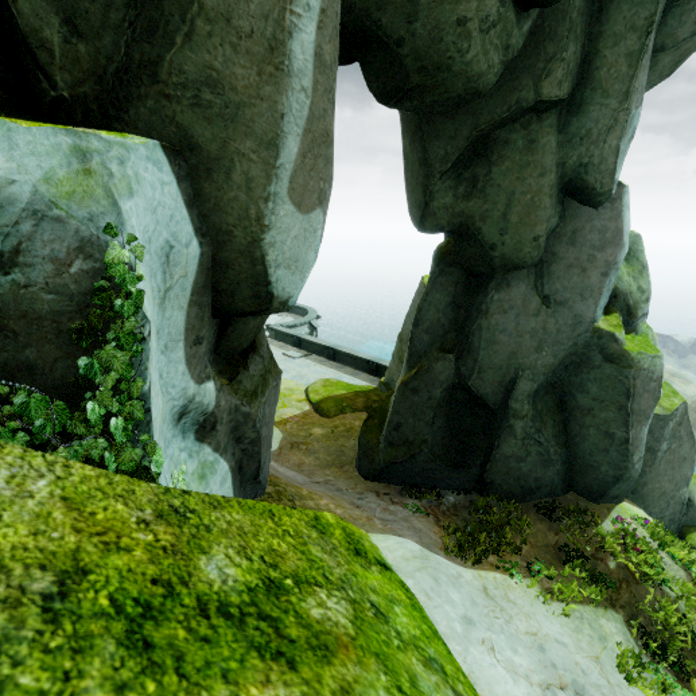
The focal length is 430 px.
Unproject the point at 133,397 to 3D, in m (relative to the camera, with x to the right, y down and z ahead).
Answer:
(-1.75, 0.42, 3.58)

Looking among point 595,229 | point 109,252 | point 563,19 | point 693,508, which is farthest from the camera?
point 693,508

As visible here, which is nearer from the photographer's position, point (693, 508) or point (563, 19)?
point (563, 19)

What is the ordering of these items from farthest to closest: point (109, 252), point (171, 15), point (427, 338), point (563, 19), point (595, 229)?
point (427, 338) → point (595, 229) → point (563, 19) → point (171, 15) → point (109, 252)

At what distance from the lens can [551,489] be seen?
1101 centimetres

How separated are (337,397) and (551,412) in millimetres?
9174

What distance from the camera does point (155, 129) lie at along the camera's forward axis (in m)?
4.30

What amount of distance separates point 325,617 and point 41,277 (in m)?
3.32

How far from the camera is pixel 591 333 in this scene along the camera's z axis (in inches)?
397

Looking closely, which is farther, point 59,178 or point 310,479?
point 310,479

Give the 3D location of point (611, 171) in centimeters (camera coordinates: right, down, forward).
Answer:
(531, -350, 872)

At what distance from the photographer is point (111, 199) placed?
3331 millimetres

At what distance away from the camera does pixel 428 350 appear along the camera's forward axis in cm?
1120

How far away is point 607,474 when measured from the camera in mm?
10384

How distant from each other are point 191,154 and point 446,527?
9197mm

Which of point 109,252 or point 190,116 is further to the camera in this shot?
point 190,116

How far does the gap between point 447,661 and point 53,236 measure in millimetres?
3496

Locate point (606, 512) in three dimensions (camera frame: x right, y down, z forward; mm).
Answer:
(6666, 4253, 10564)

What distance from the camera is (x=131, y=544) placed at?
71cm

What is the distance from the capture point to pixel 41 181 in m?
3.08

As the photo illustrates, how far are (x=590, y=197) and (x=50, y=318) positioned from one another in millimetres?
9751

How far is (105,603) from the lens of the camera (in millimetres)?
584

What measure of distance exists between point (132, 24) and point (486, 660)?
30.6 ft
